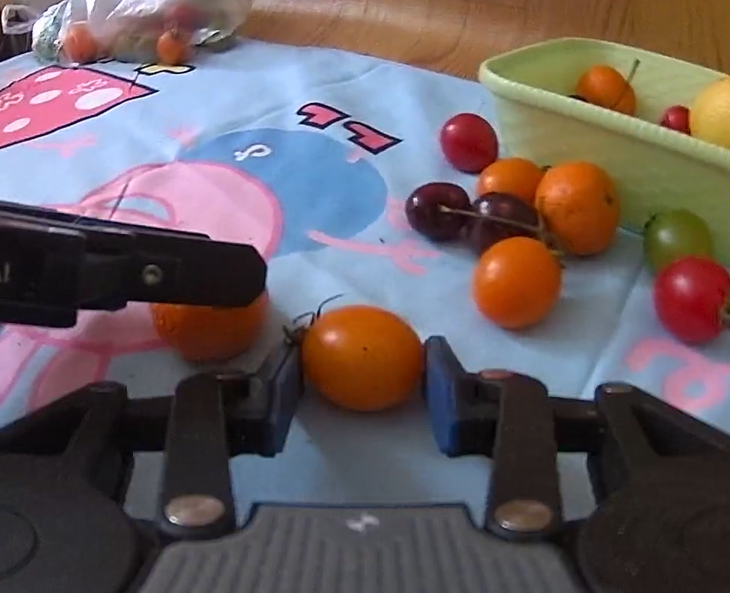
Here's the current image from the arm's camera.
Prompt: What is the depth value of the spot at pixel (373, 480)?
Response: 14.3 centimetres.

Prompt: Given 4 centimetres, is the spot at pixel (49, 302) nearer the camera than that?
Response: No.

Prompt: Tell me how far into the scene the spot at pixel (252, 211) sits, measured from the camera.
Response: 24.5 centimetres.

Prompt: Is the spot at pixel (269, 18) farther from the camera than the spot at pixel (465, 552), or is it the other way around?
Response: The spot at pixel (269, 18).

Prompt: Order the spot at pixel (681, 93) and the spot at pixel (225, 12) by distance to the camera: which is closest?
Response: The spot at pixel (681, 93).

Prompt: Now find how far the spot at pixel (49, 302) is from the spot at pixel (681, 93).
Response: 35.5 centimetres.

